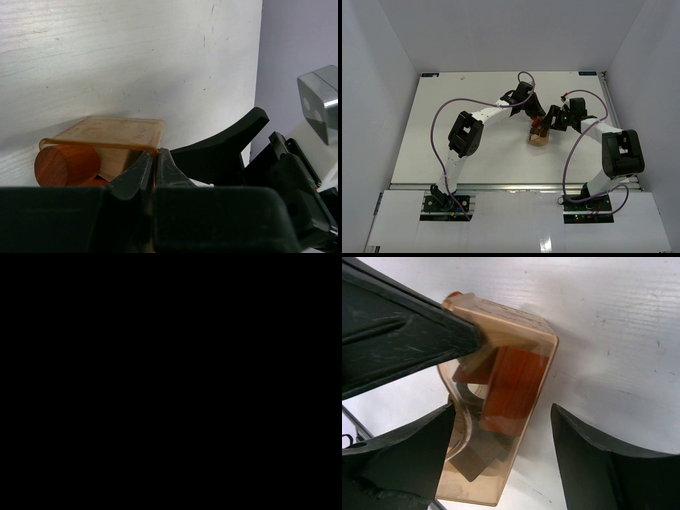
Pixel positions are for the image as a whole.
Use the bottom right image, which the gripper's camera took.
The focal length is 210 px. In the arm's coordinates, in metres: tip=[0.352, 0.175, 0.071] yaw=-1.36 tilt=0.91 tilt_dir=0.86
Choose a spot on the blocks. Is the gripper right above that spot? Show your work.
Blocks: at (500, 389)
Spot straight below the gripper: (502, 409)
Error right in the image ≈ 0.012 m
Error up in the image ≈ 0.020 m
Image right, in the arm's axes = (cos(yaw), sin(yaw)) = (cos(-1.36), sin(-1.36)) = (0.209, -0.978)
Image up, in the arm's axes = (-sin(yaw), cos(yaw)) = (0.978, 0.209)
Move = error right × image right + error up × image up = 0.012 × (0.209, -0.978) + 0.020 × (0.978, 0.209) = (0.022, -0.008) m
New position = tip + move = (0.352, 0.175) + (0.022, -0.008) = (0.374, 0.167) m
Length of the move = √(0.022² + (-0.008)²) = 0.023 m
Lined up (within 0.02 m)? 0.023 ≥ 0.02, so no
